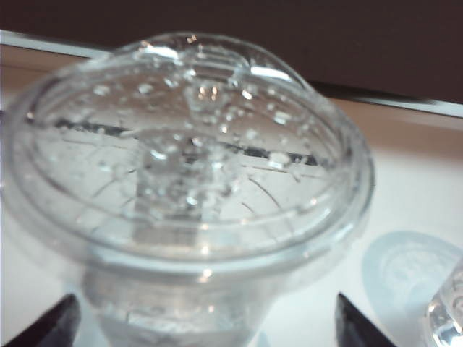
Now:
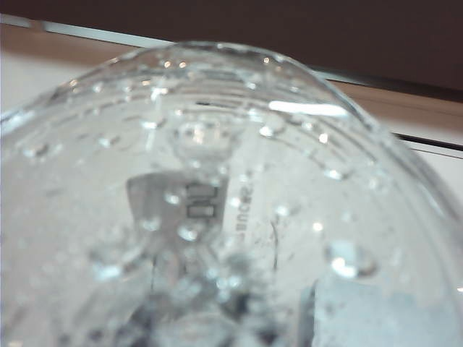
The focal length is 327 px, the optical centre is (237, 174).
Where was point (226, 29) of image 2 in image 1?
out of view
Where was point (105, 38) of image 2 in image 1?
out of view
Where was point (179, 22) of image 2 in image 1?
out of view
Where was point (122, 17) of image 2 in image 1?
out of view
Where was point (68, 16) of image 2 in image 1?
out of view
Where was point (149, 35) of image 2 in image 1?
out of view
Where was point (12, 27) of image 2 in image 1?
out of view
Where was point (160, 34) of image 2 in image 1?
out of view
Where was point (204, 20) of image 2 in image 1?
out of view
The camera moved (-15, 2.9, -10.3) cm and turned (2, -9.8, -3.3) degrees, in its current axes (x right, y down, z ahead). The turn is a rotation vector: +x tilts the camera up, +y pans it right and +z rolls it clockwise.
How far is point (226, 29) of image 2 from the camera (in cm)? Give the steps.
In image 1: out of view, so can't triangulate
Estimated depth: about 48.3 cm
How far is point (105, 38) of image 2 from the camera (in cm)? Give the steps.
In image 1: out of view, so can't triangulate
Estimated depth: about 54.1 cm
